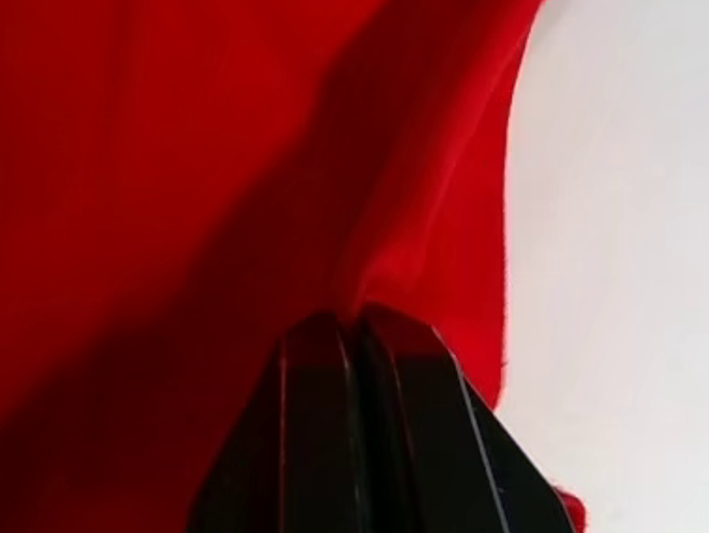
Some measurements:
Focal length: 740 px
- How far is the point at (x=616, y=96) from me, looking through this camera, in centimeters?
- 21 cm or so.
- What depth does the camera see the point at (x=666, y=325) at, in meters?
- Maybe 0.20 m.
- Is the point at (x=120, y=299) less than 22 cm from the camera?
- Yep
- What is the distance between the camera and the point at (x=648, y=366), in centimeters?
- Depth: 19 cm.
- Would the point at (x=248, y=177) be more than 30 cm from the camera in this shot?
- Nope
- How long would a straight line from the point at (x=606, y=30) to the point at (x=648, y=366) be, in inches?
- Roughly 4 in in a straight line.
